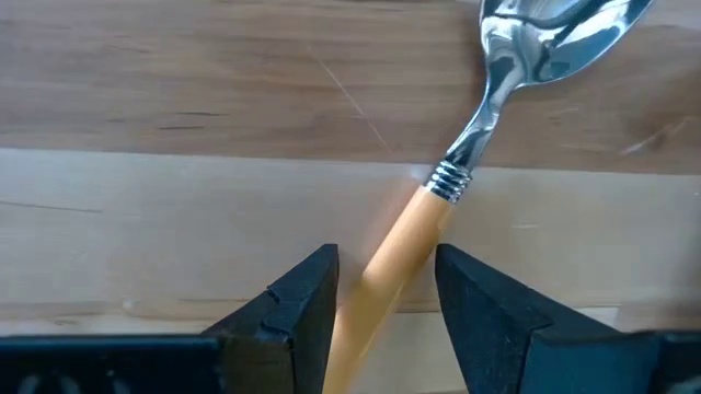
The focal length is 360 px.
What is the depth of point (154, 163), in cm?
9.3
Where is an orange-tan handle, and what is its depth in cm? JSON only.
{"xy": [410, 241], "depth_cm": 10.8}
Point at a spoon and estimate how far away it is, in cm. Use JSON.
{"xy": [546, 37], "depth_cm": 9.8}
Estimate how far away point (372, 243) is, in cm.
11.1
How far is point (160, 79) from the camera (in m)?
0.087
